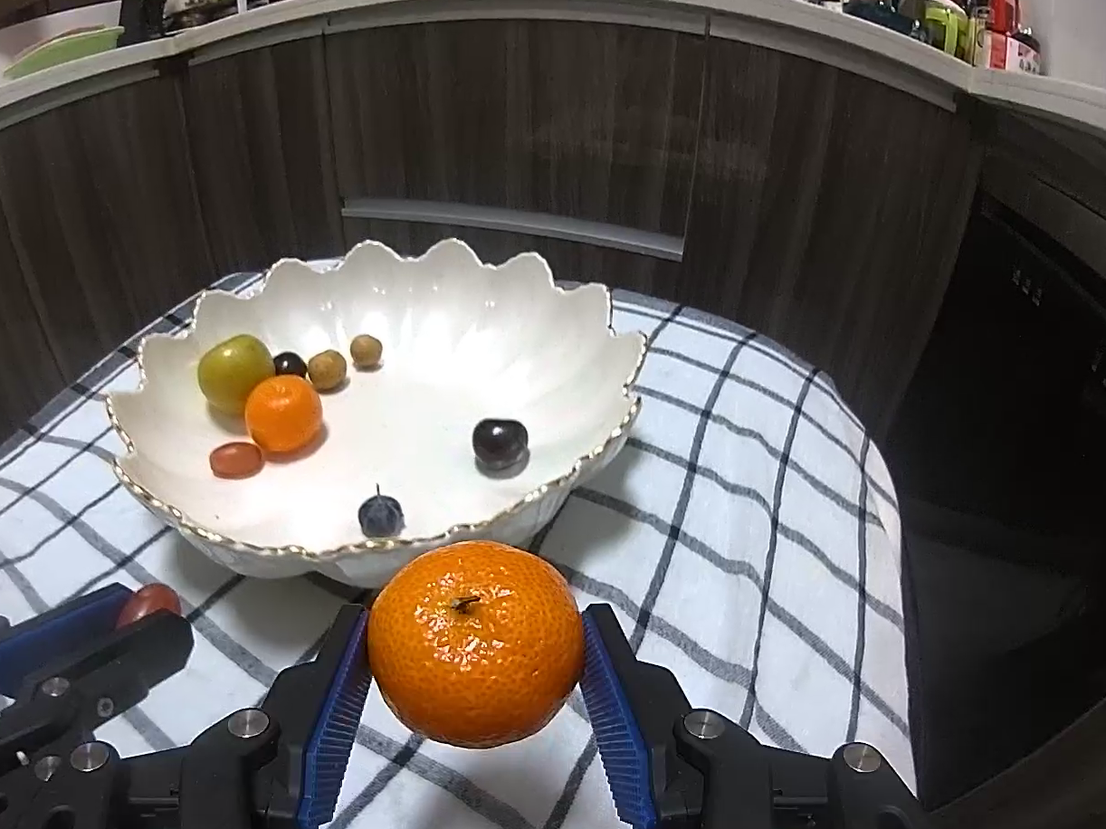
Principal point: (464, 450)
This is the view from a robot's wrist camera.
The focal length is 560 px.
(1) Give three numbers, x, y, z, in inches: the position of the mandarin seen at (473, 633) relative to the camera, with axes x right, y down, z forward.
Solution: [0.0, 1.2, 3.9]
